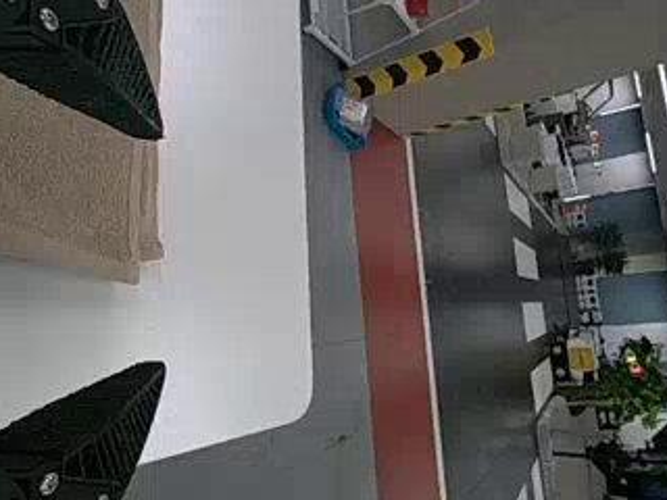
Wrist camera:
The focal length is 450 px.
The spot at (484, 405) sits 12.9 ft from the camera.
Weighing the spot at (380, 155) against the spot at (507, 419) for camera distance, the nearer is the spot at (380, 155).
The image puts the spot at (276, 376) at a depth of 1.5 ft.
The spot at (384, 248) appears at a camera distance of 8.7 ft.
